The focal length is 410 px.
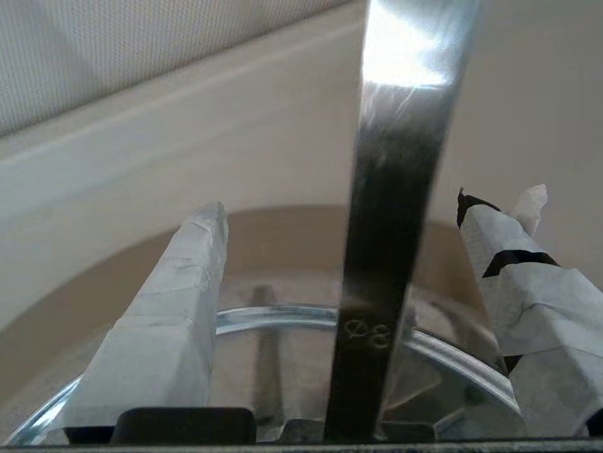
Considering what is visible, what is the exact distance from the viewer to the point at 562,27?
0.181 m

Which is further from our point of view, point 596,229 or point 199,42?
point 199,42

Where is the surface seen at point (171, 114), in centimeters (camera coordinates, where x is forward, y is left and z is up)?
(18.8, 5.9, 5.1)

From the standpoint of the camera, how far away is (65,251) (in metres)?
0.183

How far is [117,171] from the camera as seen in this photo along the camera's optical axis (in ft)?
0.650

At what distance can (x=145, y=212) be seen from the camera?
0.184 m

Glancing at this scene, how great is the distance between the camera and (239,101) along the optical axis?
19.1 cm

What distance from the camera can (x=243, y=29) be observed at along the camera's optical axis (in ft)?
0.628

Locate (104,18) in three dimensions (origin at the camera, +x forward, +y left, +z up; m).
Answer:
(0.170, 0.082, 0.086)

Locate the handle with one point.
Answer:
[394, 188]

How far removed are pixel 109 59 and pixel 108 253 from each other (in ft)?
0.285

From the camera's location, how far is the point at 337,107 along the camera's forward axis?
19.0cm

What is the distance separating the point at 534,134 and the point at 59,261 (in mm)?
209

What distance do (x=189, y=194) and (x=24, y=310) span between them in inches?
3.29

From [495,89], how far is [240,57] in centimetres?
11.4

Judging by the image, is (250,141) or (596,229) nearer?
(596,229)

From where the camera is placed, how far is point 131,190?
192mm
